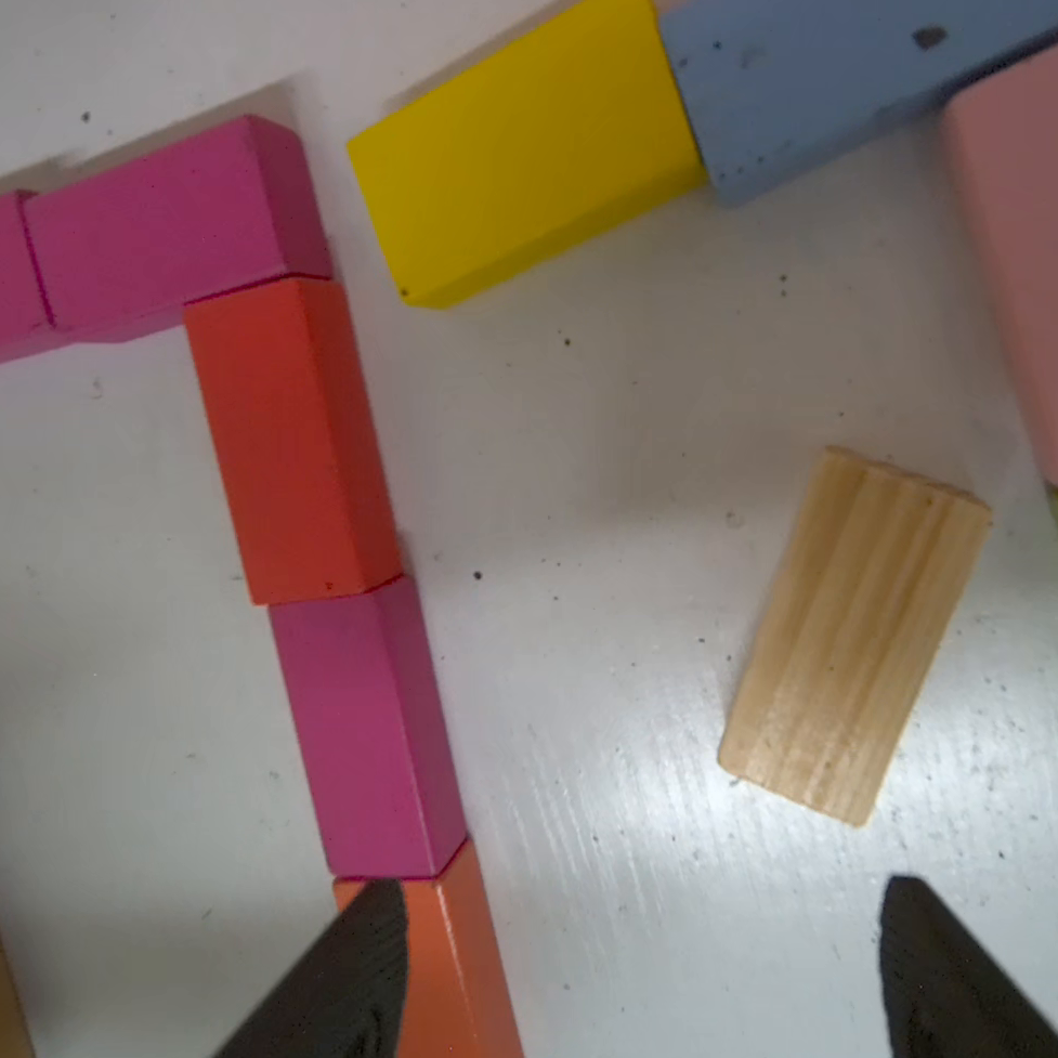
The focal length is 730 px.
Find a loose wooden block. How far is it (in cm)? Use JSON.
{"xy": [854, 641], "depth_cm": 13.2}
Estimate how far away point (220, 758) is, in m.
0.18
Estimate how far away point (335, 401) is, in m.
0.15
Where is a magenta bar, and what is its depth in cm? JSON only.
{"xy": [85, 257], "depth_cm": 15.5}
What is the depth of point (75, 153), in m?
0.17
